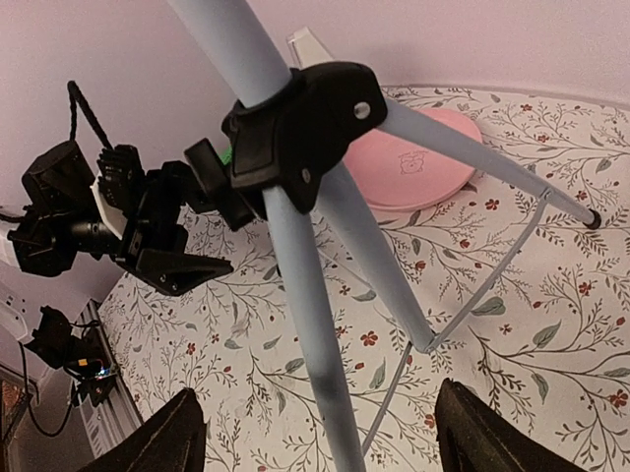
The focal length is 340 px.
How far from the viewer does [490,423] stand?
0.065 meters

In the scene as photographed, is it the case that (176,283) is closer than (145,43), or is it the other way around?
(176,283)

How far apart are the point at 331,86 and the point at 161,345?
0.485m

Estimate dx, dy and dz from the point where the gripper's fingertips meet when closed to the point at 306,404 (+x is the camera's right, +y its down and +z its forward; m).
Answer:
(-0.011, 0.117, 0.212)

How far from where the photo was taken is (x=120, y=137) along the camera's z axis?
0.641 metres

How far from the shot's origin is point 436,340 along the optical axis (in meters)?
0.272

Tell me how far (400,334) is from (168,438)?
0.880ft

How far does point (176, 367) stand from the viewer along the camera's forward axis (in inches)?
16.38

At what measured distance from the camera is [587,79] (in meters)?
0.350

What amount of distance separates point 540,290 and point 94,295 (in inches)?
34.09

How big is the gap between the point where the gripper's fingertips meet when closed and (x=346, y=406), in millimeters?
25

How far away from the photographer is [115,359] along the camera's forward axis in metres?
0.495

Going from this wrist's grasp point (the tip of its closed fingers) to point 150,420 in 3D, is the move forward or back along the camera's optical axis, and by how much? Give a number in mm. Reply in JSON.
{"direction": "back", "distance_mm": 23}

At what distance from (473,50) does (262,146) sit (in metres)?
0.534

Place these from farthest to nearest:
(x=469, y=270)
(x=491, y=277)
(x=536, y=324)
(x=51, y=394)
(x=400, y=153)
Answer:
(x=51, y=394) > (x=400, y=153) > (x=469, y=270) > (x=491, y=277) > (x=536, y=324)

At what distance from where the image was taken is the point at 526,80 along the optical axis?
429 millimetres

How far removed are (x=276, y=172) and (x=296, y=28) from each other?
2.334ft

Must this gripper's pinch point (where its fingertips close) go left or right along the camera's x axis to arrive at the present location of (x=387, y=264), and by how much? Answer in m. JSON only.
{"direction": "right", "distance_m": 0.033}

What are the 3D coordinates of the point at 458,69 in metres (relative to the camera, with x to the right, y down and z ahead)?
(0.249, -0.290, 0.505)

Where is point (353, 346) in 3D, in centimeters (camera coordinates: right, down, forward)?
(3.8, 11.2, 32.2)

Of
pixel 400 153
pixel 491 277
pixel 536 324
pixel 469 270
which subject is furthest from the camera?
pixel 400 153

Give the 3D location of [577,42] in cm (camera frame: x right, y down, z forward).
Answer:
(36.9, -27.1, 31.9)

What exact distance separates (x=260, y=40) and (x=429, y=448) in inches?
11.60

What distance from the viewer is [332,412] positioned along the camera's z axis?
0.112 meters

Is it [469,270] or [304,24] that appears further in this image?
[304,24]

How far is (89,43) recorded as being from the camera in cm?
52.1

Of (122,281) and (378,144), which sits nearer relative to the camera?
(378,144)
